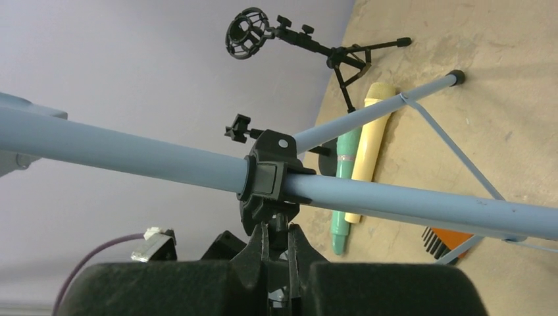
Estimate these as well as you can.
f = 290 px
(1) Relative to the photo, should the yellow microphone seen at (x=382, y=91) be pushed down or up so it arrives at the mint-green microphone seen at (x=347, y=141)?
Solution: Down
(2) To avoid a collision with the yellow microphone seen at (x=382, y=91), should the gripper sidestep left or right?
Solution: Left
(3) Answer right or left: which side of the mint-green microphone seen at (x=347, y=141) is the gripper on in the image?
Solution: Left
